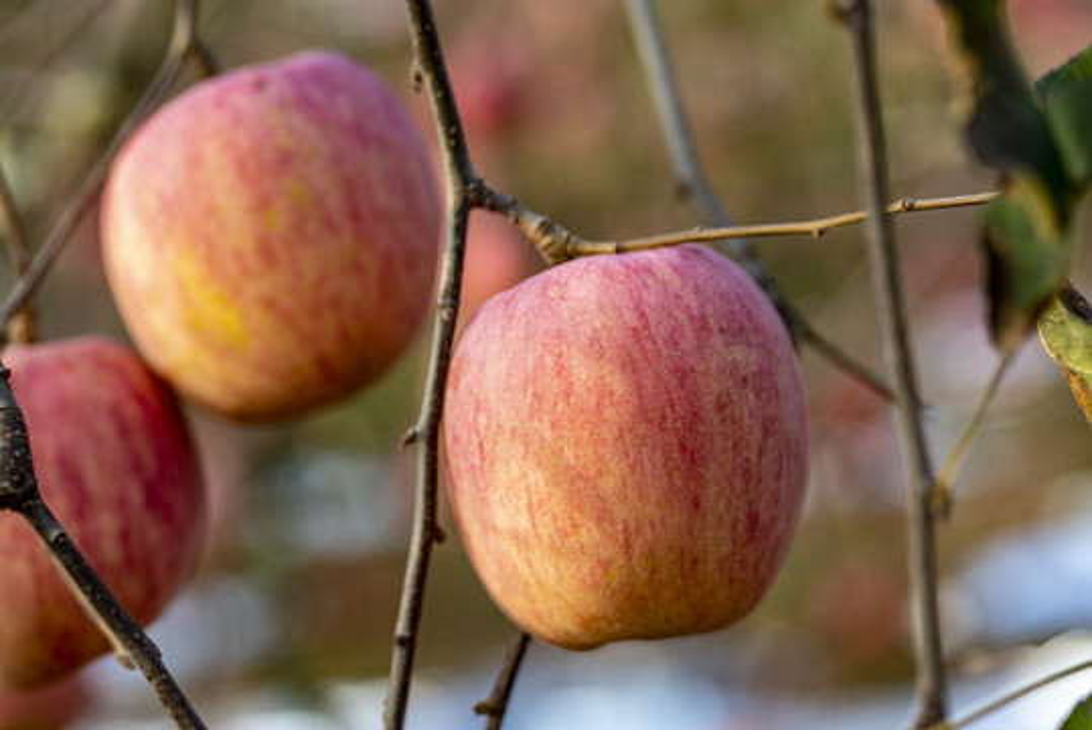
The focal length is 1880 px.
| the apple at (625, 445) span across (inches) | 3.1 |
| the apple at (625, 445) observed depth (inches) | 16.0 |
